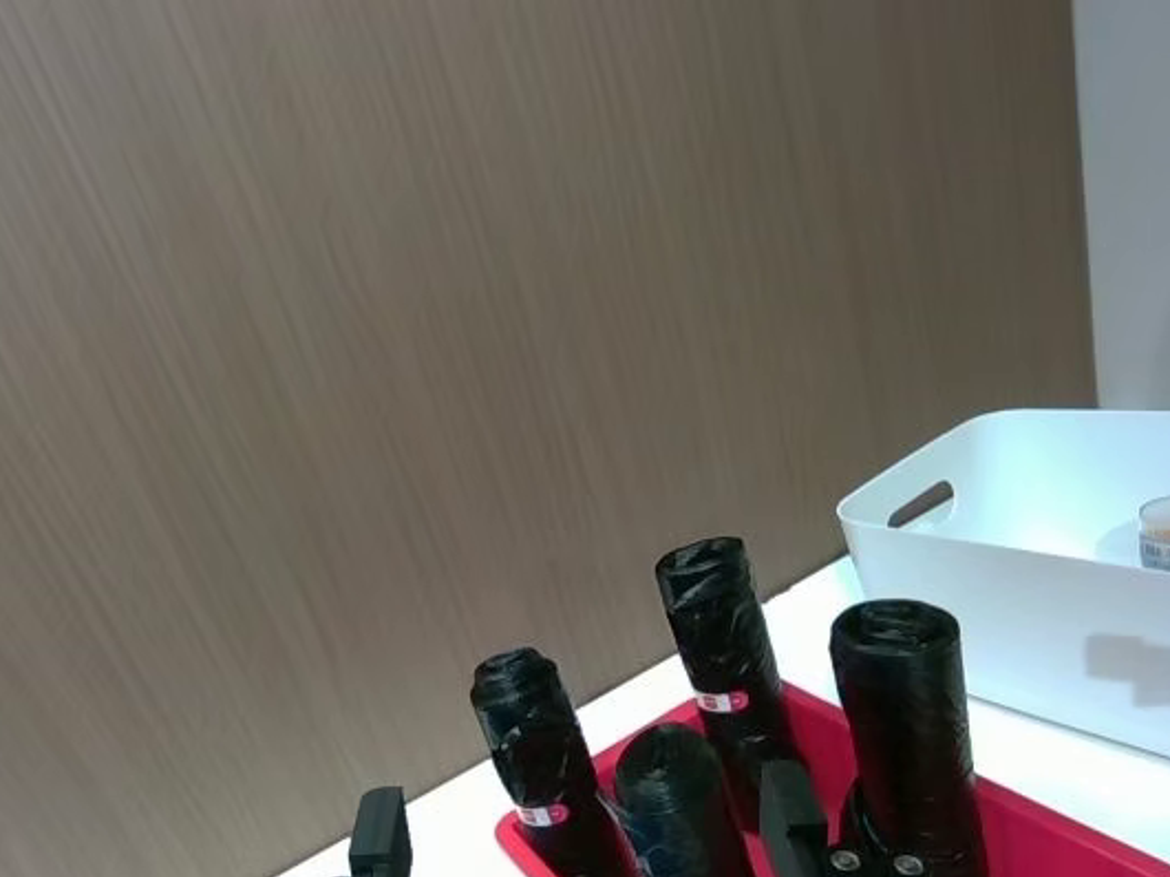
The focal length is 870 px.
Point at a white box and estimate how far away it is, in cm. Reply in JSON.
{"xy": [1082, 639], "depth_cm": 44.1}
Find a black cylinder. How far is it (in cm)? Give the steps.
Location: (895, 650)
Endpoints: (858, 790), (972, 777)
Size in pixels = √((972 − 858)² + (790 − 777)²) = 115 px
Actual size ≈ 4.4 cm
Depth = focal length × actual size ÷ size in pixels = 870 × 4.4 ÷ 115 = 33.3 cm
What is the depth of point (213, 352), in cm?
49.8
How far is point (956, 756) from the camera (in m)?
0.335
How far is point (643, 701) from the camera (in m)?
0.637
